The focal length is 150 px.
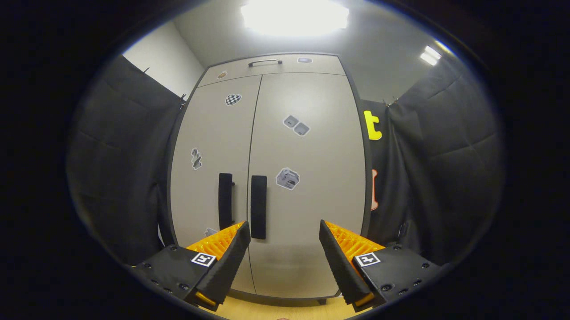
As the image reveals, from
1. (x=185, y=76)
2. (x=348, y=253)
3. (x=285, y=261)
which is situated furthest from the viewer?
(x=185, y=76)

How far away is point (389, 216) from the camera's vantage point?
74.1 centimetres

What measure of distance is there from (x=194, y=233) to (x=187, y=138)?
29.8 centimetres

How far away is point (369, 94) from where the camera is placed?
91.2 centimetres

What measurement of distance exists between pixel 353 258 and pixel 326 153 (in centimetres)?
24.3

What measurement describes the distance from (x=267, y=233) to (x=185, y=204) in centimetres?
23.4

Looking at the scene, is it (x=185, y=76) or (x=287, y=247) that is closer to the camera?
(x=287, y=247)

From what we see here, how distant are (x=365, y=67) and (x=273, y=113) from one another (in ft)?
4.561

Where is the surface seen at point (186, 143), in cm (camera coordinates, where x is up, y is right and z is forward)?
(6.3, -27.5, 32.2)

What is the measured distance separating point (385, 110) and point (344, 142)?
101.0 centimetres

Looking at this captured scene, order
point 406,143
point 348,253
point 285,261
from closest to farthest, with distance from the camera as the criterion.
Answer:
point 348,253, point 285,261, point 406,143

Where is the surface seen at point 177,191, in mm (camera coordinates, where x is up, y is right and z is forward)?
(-89, -300, 307)

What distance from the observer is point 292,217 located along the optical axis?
0.270 meters

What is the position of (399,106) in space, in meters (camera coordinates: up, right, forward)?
(0.487, 0.856, 0.744)

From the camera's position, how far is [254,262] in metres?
0.256

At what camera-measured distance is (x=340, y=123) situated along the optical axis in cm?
29.5

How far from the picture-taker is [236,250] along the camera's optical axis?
9.5 centimetres

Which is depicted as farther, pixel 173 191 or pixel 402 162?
pixel 402 162

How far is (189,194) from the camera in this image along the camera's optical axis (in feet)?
0.987

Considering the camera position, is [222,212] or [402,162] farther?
[402,162]

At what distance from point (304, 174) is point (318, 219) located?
0.110 m

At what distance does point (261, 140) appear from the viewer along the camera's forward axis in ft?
0.994

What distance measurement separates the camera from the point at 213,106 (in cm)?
33.2
